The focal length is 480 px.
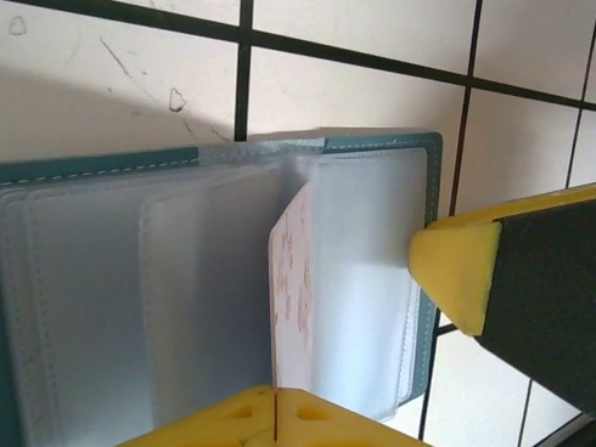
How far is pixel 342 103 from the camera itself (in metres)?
0.15

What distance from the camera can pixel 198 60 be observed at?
0.11m

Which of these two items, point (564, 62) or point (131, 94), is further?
point (564, 62)

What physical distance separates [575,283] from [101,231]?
0.11 meters

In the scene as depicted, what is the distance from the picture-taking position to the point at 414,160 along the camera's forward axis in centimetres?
16.7

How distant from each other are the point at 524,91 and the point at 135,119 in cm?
17.2

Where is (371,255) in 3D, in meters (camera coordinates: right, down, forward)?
(0.024, 0.011, 0.161)

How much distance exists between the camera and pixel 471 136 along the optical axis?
0.629 feet

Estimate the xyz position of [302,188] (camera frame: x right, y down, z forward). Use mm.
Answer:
(1, -9, 133)

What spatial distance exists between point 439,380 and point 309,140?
131 millimetres

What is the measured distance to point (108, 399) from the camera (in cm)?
11.1

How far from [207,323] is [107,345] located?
0.03 m

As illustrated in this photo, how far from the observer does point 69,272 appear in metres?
0.10

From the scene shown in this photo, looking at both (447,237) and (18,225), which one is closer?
(18,225)

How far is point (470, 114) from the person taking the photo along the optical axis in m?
0.19

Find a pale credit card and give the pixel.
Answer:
[293, 289]

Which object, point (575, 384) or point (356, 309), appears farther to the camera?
point (356, 309)

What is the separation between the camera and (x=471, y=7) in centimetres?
17.7
